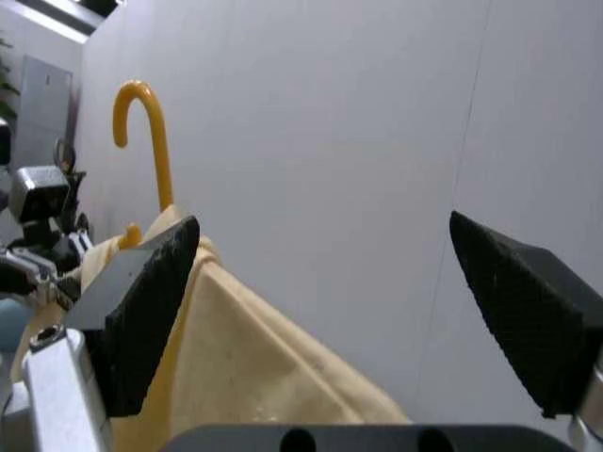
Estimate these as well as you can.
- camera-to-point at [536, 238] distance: 50.8 centimetres
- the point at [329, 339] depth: 78.3 centimetres
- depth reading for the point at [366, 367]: 71.7 centimetres
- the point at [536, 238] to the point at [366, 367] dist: 39.3 centimetres
